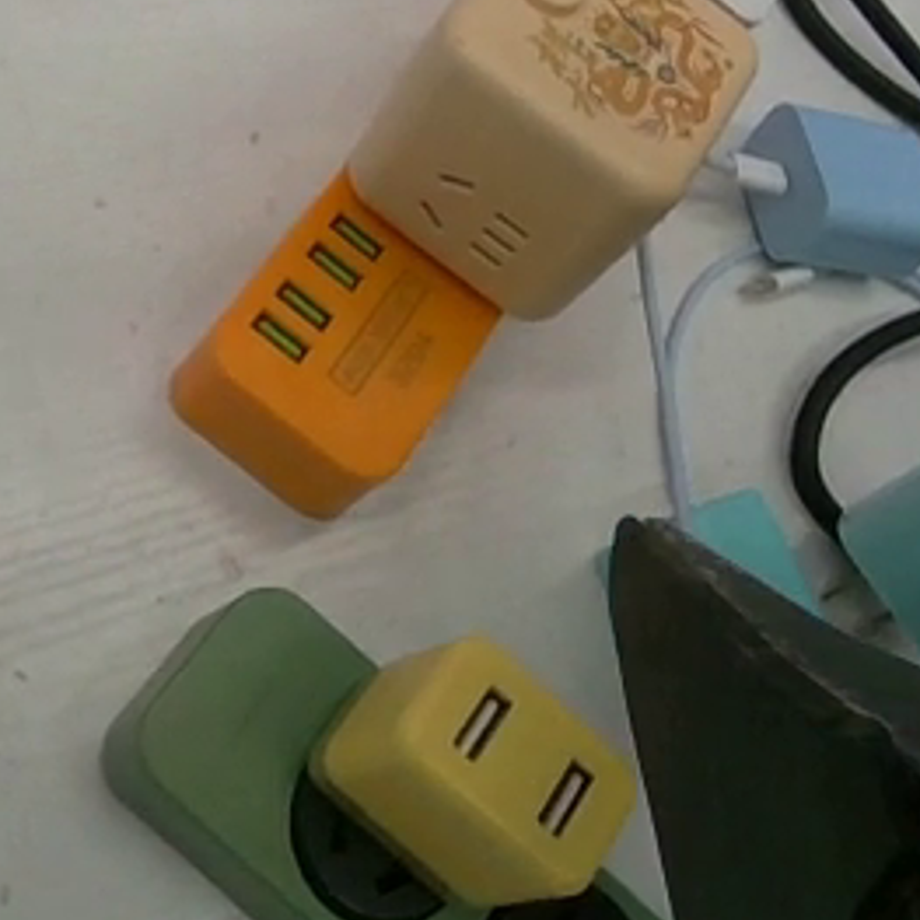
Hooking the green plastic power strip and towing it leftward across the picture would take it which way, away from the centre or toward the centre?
Away from the centre
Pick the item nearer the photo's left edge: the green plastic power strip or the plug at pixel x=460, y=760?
The green plastic power strip
